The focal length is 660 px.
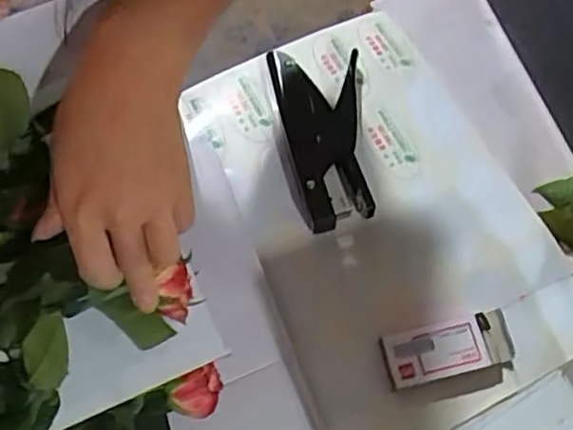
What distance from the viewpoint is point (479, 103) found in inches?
22.18

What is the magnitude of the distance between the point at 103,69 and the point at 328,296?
9.30 inches

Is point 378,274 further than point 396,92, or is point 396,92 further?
point 396,92

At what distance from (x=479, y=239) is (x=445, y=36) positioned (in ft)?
0.649

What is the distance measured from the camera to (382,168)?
522 millimetres

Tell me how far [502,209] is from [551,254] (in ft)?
0.162

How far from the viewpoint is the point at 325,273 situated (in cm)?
48.3

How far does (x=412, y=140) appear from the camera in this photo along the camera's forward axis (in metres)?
0.529

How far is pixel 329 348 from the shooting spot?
46.1 centimetres

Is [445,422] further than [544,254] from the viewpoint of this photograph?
No

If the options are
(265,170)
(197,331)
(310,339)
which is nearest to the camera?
(197,331)

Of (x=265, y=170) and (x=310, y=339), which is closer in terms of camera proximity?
(x=310, y=339)

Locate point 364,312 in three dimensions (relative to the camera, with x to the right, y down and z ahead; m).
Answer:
(0.056, 0.069, 0.472)

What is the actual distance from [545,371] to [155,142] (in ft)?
1.013

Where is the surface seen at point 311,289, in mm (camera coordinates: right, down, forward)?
(18, 54, 478)

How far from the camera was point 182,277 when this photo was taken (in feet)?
1.302

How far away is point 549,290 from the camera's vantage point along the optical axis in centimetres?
49.0

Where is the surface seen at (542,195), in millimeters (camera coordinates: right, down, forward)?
(210, -16, 544)

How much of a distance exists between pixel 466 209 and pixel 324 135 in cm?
12.2

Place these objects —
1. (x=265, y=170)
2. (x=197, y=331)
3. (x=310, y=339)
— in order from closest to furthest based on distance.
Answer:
1. (x=197, y=331)
2. (x=310, y=339)
3. (x=265, y=170)

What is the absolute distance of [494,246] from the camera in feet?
1.617

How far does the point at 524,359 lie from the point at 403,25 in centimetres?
30.1

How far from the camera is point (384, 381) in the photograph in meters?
0.453
